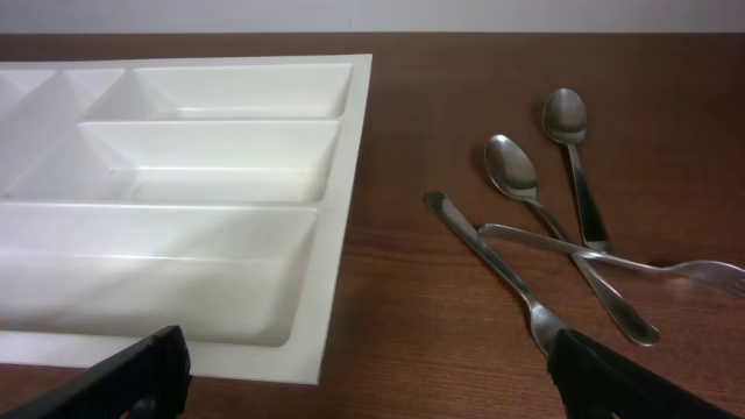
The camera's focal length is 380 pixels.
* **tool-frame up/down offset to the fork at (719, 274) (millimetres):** down 72
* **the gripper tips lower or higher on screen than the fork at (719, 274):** lower
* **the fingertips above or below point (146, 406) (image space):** above
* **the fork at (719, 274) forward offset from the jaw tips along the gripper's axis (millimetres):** 138
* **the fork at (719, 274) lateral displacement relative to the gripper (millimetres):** right 232
